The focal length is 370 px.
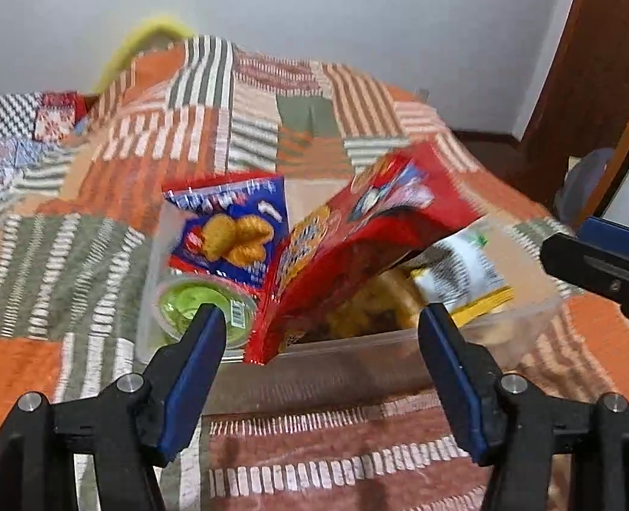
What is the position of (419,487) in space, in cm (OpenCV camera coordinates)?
(5.8, 13.5, 17.7)

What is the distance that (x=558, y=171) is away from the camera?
1.787m

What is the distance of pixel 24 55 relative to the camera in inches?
37.79

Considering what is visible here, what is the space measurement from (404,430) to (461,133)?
2.084m

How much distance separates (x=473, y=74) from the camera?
1.689m

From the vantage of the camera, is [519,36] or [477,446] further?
[519,36]

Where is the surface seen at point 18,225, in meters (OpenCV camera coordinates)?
(-0.273, -0.018, 0.261)

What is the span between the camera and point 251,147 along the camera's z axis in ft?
1.632

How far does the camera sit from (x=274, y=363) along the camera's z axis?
172mm

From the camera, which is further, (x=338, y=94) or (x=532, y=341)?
(x=338, y=94)

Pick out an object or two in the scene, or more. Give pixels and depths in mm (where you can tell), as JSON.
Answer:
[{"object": "red snack bag", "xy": [353, 247], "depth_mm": 132}, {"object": "bed", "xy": [81, 260], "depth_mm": 253}, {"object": "blue snack bag", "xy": [227, 235], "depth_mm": 205}, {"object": "green cup", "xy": [196, 304]}]

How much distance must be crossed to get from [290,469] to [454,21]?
1879 mm

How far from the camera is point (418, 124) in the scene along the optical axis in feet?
2.060

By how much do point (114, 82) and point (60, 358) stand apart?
2.060 feet

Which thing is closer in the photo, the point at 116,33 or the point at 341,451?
the point at 341,451

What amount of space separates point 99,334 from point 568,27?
2.423m

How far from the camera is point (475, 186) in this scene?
498 mm

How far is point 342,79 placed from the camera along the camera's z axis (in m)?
0.680
